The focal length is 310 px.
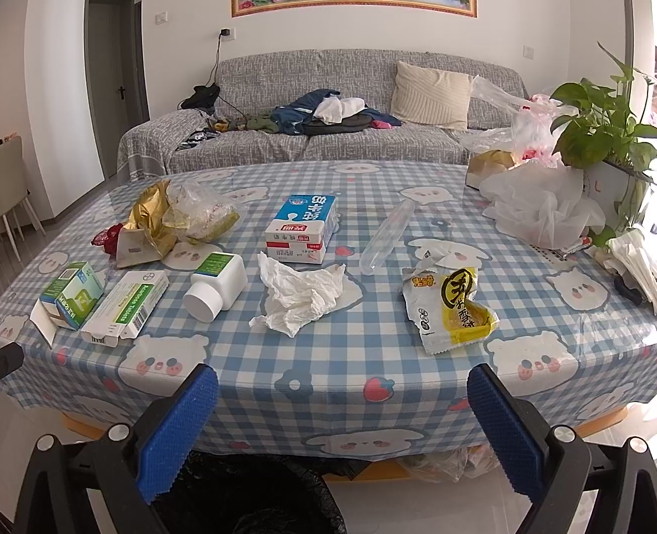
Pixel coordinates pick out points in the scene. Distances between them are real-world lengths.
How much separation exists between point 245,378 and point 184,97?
2.194 metres

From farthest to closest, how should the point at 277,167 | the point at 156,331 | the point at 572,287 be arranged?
the point at 277,167, the point at 572,287, the point at 156,331

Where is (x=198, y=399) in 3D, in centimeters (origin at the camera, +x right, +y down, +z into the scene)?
(-4.5, 4.4, 9.1)

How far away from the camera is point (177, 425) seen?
0.247 feet

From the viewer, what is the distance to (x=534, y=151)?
482 millimetres

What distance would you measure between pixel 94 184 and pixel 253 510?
10.757 ft

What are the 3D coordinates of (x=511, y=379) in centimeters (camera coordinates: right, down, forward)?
(15.6, 9.5, 21.8)

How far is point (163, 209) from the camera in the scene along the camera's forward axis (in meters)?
0.419

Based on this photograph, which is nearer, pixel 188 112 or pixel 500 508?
pixel 500 508

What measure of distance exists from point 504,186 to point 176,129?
1426 millimetres

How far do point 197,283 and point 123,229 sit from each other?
168mm

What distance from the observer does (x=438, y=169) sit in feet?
2.176

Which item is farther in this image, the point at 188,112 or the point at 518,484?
the point at 188,112

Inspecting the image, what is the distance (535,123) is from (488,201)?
19.9 cm

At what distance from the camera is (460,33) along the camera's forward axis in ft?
4.691

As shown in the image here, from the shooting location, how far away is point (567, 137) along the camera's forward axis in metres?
0.363

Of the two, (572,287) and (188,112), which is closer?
(572,287)

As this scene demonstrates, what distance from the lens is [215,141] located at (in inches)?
50.38

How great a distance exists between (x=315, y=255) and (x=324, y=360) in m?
0.137

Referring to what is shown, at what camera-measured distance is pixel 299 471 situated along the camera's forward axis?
333 mm

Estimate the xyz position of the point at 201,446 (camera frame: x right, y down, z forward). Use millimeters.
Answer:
(-158, 214, 306)

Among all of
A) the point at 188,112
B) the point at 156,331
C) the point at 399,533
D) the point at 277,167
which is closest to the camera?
the point at 156,331

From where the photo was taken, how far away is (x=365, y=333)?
26.9 cm
